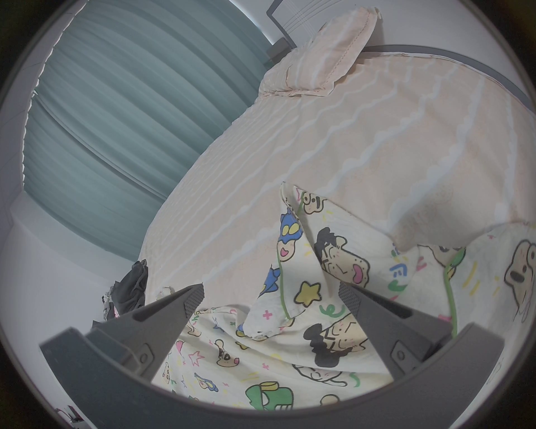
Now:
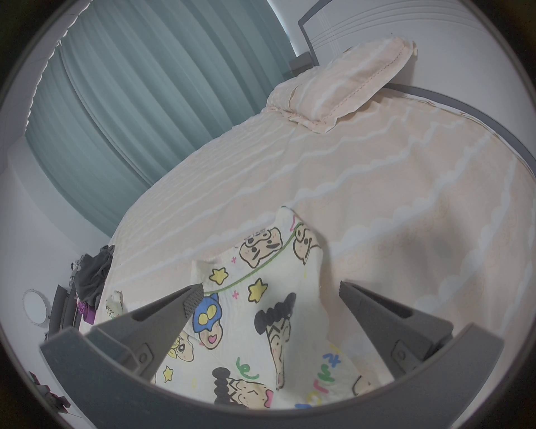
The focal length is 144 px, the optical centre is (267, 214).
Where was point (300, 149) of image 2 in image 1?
[314, 110]
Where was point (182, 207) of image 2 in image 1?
[216, 188]
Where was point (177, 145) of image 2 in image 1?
[181, 155]
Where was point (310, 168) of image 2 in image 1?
[329, 117]
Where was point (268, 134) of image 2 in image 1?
[277, 111]
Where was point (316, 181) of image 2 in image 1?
[338, 122]
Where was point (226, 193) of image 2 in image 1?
[261, 158]
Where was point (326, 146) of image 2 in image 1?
[334, 102]
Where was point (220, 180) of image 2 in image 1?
[248, 155]
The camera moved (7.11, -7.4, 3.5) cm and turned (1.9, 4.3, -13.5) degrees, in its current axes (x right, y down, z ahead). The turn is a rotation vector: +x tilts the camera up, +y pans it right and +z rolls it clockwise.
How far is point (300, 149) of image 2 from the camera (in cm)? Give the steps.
In image 1: (314, 110)
Lens distortion: too large to triangulate
Depth by eye ≈ 24.8 cm
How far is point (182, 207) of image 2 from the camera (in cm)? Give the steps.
In image 1: (216, 188)
Lens distortion: too large to triangulate
Depth by eye ≈ 34.1 cm
